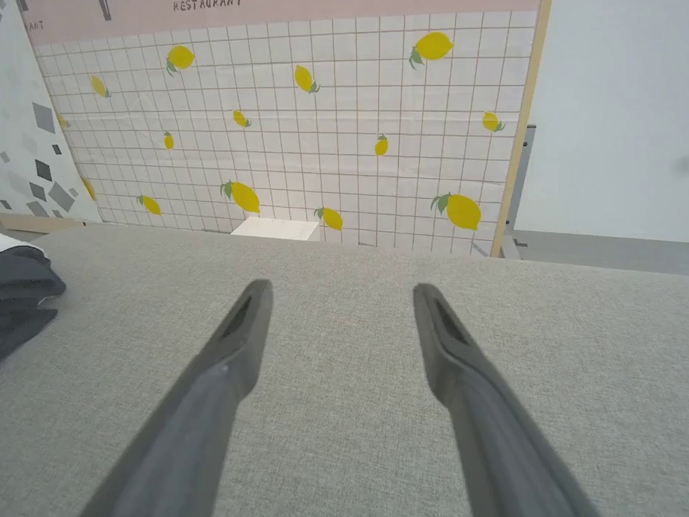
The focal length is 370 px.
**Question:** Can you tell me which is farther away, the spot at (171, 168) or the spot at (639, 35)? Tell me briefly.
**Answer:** Looks like the spot at (171, 168).

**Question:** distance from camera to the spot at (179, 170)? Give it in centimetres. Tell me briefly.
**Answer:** Depth: 103.5 cm.

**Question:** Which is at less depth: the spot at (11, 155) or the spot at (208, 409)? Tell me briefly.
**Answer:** The spot at (208, 409), I think.

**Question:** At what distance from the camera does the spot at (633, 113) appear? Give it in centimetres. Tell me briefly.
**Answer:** 86.3 cm, roughly.

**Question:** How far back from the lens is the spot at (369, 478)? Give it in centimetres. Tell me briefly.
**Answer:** 20.1 cm, roughly.

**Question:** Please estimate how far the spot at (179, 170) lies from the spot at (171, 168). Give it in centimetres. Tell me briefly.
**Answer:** Looks like 2.7 cm.

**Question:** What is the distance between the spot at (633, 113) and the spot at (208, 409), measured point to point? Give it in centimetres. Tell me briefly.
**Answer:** 112.3 cm

